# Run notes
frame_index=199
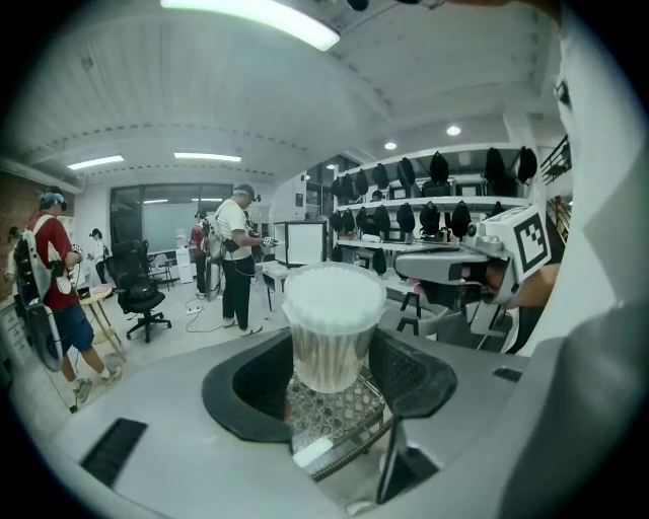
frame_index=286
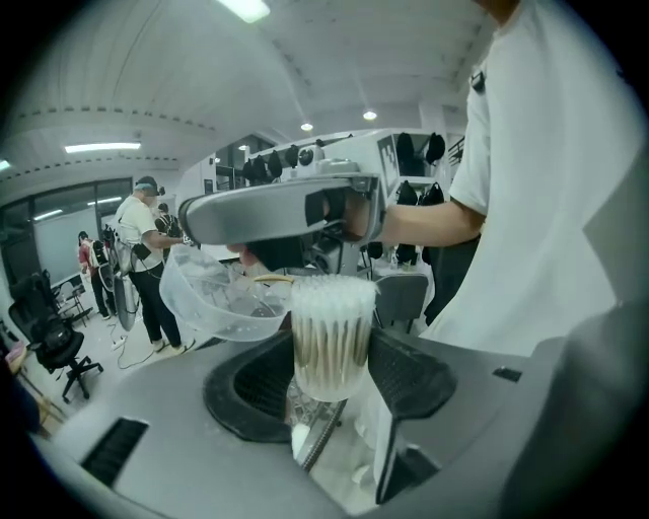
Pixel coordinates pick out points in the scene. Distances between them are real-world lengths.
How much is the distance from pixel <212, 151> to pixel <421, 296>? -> A string stretched from pixel <212, 151> to pixel <421, 296> would measure 4.24 m.
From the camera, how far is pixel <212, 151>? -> The z-distance from the camera to pixel <212, 151> is 2.40 m.
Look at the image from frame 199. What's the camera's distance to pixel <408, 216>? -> Pixel <408, 216> lies at roughly 1.18 m from the camera.
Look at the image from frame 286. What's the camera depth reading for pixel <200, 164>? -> From where the picture was taken, pixel <200, 164> is about 3.17 m away.
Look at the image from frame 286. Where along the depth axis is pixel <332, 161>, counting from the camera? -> The image puts pixel <332, 161> at a depth of 0.13 m.
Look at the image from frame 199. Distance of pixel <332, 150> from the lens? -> The distance between the lens and pixel <332, 150> is 2.79 m.
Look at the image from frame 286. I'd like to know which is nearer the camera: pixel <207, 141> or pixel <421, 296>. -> Comparing pixel <207, 141> and pixel <421, 296>, the smaller distance from the camera belongs to pixel <421, 296>.
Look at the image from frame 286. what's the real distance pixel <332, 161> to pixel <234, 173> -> A straight line from pixel <332, 161> to pixel <234, 173> would be 6.50 m long.
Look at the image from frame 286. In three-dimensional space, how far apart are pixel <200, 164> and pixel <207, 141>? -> Pixel <207, 141> lies at a distance from pixel <200, 164> of about 1.71 m.
